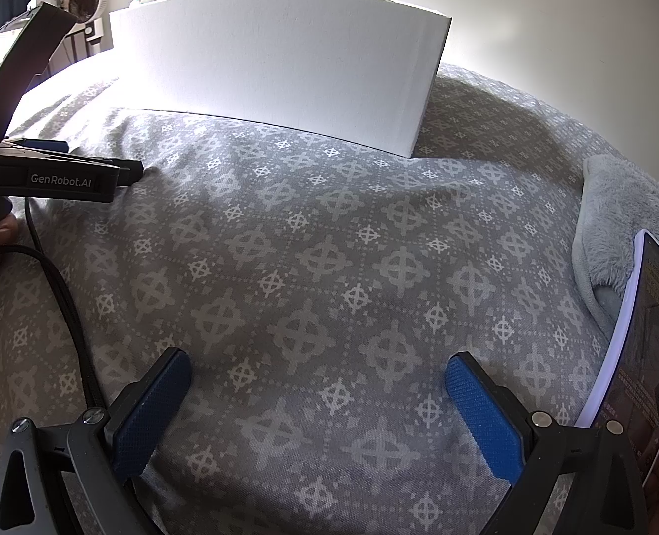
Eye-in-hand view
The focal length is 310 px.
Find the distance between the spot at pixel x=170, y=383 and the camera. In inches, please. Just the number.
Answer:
3.5
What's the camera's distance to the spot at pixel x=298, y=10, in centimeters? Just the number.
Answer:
13.3
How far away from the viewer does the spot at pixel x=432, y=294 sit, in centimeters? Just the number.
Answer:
14.3
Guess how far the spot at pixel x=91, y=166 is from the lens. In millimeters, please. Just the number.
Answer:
131
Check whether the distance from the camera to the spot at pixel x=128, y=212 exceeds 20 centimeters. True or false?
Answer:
false
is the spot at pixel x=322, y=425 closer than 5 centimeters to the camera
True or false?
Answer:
false
